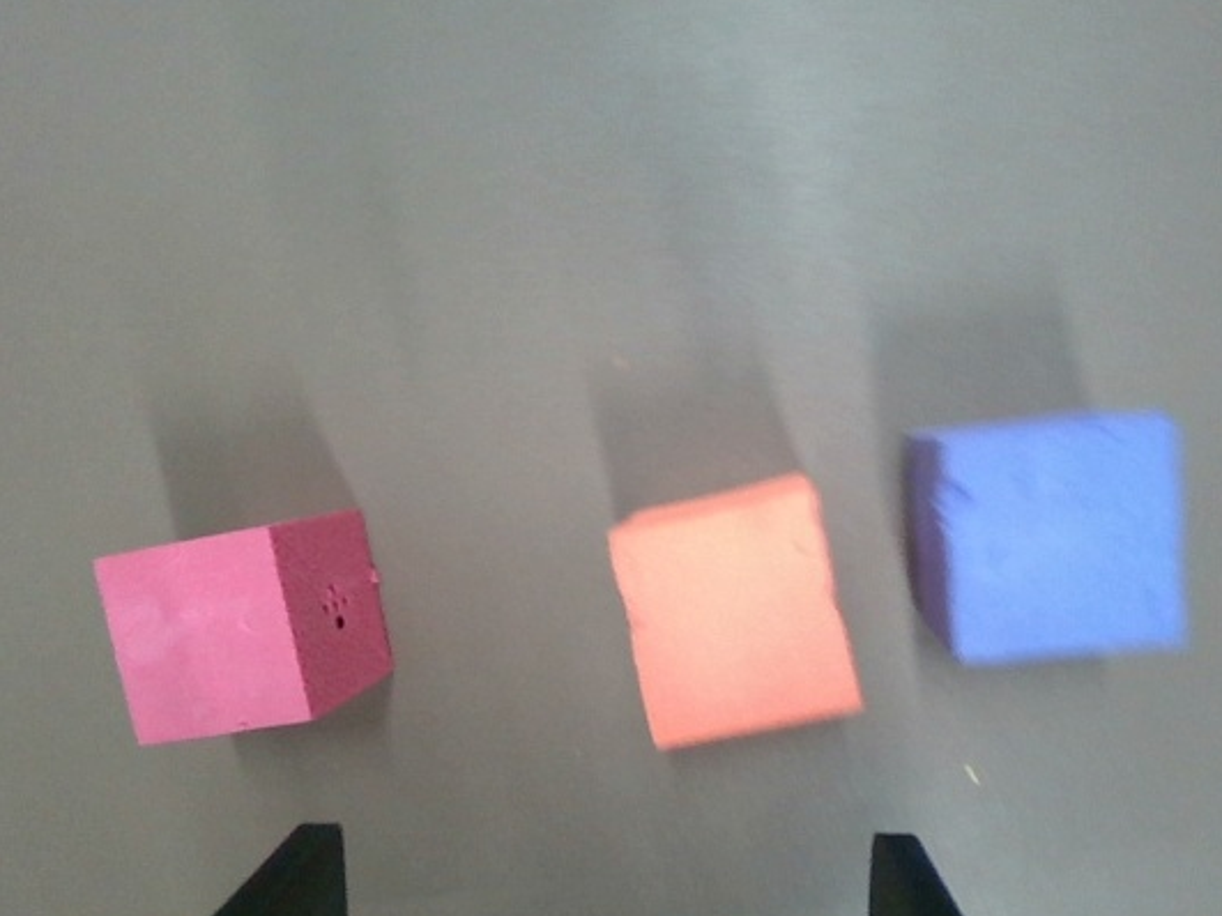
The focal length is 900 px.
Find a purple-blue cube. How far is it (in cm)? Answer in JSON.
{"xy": [1043, 518], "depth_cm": 23.5}
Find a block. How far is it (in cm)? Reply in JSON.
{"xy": [247, 629], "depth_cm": 26.4}
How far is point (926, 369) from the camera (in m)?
0.290
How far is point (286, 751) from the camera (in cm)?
33.3
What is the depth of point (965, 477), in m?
0.237
